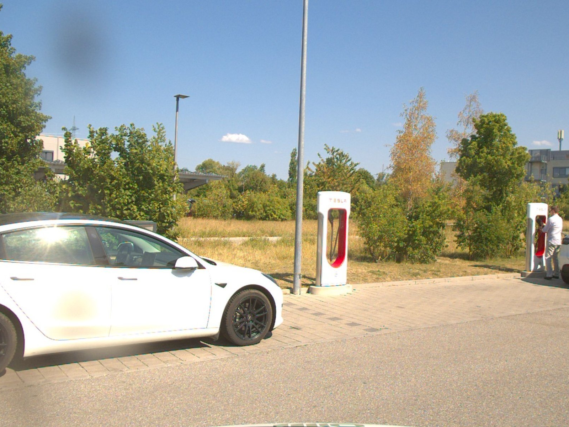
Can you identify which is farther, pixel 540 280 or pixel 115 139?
pixel 540 280

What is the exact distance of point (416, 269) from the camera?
13.9 m

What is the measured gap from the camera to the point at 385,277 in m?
12.5

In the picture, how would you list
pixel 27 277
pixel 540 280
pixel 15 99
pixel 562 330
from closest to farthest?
pixel 27 277, pixel 562 330, pixel 15 99, pixel 540 280

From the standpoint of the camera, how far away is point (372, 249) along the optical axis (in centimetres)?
1504

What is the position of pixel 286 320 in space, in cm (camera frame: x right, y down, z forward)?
(2, 129, 731)

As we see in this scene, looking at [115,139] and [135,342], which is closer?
[135,342]

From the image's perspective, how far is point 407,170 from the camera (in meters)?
35.9

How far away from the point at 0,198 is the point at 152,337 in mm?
7430

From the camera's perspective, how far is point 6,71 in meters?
12.0

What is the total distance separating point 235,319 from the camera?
21.5ft

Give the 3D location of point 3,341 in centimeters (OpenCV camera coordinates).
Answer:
(-270, 116, 553)

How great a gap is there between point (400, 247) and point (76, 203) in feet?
28.5

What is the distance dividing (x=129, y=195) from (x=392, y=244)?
740 cm

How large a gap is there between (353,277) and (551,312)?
398 centimetres

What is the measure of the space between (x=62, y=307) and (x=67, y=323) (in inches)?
6.0

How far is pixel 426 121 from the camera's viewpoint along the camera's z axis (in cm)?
3981

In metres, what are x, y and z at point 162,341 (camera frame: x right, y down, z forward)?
(-1.30, 1.30, 6.15)

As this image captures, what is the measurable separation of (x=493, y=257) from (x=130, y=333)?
1437 centimetres

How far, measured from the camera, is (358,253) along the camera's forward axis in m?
16.0

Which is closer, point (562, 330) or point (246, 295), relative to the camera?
point (246, 295)

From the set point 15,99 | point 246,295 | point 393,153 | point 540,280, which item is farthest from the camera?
point 393,153

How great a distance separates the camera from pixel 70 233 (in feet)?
18.7
